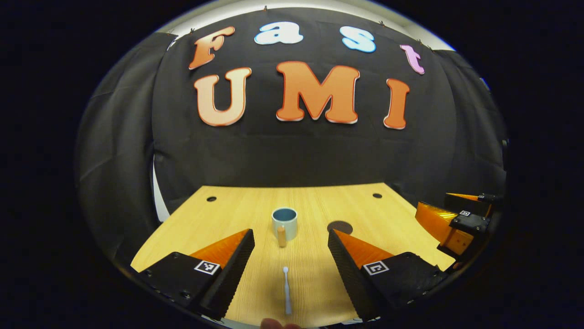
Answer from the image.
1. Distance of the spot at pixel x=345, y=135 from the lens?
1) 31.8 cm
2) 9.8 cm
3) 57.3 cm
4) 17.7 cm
3
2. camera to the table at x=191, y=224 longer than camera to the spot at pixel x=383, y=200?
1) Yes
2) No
2
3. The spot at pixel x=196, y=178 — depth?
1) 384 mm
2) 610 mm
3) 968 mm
2
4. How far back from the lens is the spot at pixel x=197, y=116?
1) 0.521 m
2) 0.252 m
1
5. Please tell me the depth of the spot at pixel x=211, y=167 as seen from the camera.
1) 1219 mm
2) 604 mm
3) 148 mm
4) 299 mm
2
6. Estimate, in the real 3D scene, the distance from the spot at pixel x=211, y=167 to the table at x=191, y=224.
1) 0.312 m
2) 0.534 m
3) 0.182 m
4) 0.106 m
1
